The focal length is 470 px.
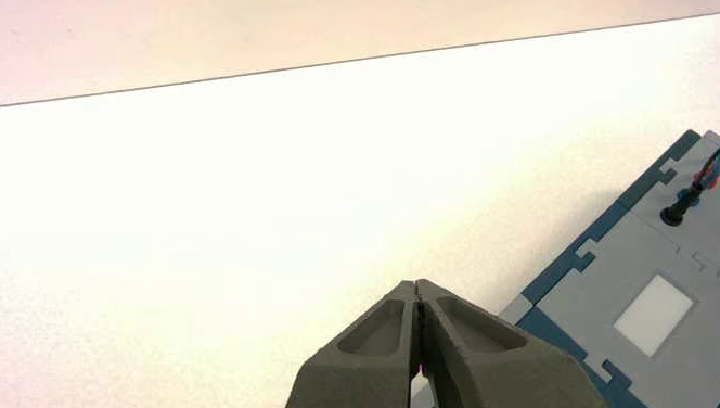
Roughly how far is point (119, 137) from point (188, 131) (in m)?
0.052

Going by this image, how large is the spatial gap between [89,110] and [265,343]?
257mm

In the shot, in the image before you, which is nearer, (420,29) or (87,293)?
(87,293)

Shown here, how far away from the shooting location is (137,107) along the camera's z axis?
403mm

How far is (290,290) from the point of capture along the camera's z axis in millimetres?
311

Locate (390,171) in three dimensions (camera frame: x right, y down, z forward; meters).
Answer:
(0.025, -0.025, 0.368)

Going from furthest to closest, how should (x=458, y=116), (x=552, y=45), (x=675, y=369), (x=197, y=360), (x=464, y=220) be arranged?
(x=552, y=45) → (x=458, y=116) → (x=464, y=220) → (x=197, y=360) → (x=675, y=369)

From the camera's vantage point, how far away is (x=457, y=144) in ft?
1.251

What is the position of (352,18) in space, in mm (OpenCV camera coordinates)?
(-5, -163, 420)

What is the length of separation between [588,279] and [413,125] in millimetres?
193

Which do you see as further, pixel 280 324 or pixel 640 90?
pixel 640 90

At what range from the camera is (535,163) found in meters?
0.371

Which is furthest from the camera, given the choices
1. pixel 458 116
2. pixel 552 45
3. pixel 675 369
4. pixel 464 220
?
pixel 552 45

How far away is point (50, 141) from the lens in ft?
1.236

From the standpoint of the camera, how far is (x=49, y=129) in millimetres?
384

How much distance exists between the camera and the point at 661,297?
0.264 m

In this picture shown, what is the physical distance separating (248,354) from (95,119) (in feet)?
0.797

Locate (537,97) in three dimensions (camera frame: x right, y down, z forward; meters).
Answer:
(0.162, -0.097, 0.423)

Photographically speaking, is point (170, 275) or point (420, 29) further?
point (420, 29)

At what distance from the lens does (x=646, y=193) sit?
11.93 inches

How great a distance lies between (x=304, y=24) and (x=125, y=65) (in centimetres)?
15.1

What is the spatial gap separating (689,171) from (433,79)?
0.724ft

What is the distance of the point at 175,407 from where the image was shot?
264mm
